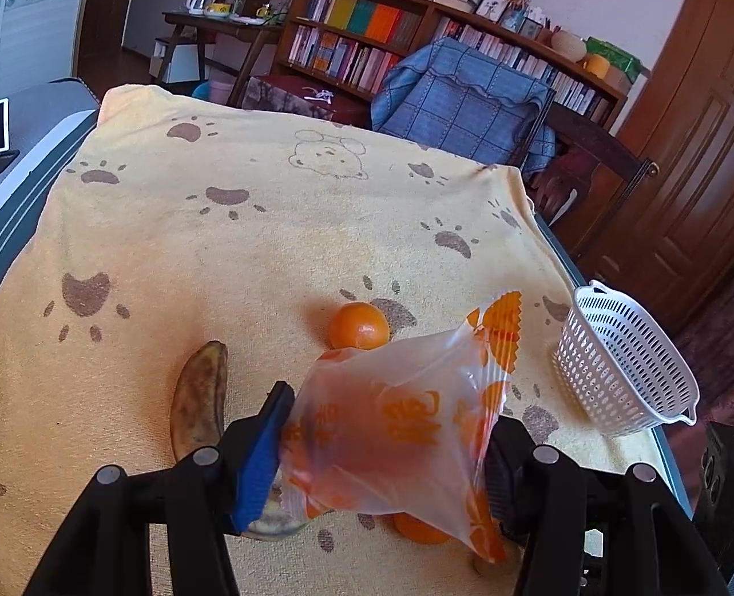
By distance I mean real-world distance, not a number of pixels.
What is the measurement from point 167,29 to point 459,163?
12.481 ft

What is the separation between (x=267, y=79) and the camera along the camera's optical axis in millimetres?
1324

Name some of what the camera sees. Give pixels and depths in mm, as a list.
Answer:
- wrapped orange (395, 434): 84 mm

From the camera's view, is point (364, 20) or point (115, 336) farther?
point (364, 20)

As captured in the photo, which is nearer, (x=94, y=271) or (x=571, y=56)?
(x=94, y=271)

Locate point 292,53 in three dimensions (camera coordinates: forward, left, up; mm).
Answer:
(1551, 417, 1328)

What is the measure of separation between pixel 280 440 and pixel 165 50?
10.532 feet

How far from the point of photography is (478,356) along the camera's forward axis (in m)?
0.095

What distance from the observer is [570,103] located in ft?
3.227

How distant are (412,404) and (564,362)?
279 mm

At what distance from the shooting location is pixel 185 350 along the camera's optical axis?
0.658 ft

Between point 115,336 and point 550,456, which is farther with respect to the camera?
point 115,336

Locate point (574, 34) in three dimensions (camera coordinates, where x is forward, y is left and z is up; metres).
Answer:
(0.837, -0.741, 0.955)

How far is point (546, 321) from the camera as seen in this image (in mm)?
361

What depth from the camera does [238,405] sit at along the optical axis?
7.59 inches

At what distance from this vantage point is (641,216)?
111.8cm

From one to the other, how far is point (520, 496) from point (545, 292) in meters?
0.388

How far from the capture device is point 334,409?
0.302 ft
